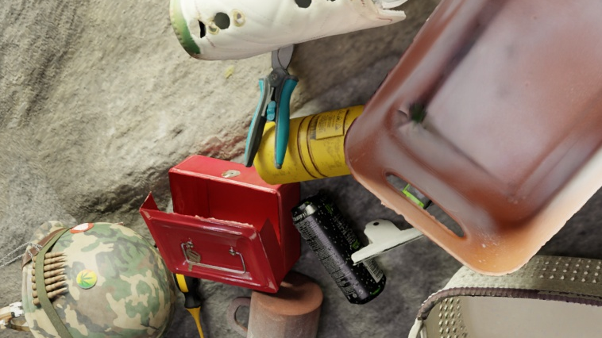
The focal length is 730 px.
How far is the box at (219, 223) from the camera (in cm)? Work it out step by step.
Endpoints: (139, 210), (300, 245)
Physical size ≈ 19.8 cm
Size in the image = sqrt((300 - 139)^2 + (245 - 210)^2) = 165 px
Distance from the camera = focal length * physical size / size in the image = 730 * 19.8 / 165 = 87.6 cm
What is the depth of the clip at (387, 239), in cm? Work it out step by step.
Endpoints: (351, 260), (419, 231)
Physical size ≈ 8.3 cm
Size in the image = sqrt((419 - 351)^2 + (260 - 231)^2) = 74 px
Distance from the camera = focal length * physical size / size in the image = 730 * 8.3 / 74 = 81.9 cm
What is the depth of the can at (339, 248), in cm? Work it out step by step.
Endpoints: (304, 199), (375, 298)
Physical size ≈ 14.1 cm
Size in the image = sqrt((375 - 304)^2 + (298 - 199)^2) = 122 px
Distance from the camera = focal length * physical size / size in the image = 730 * 14.1 / 122 = 84.4 cm
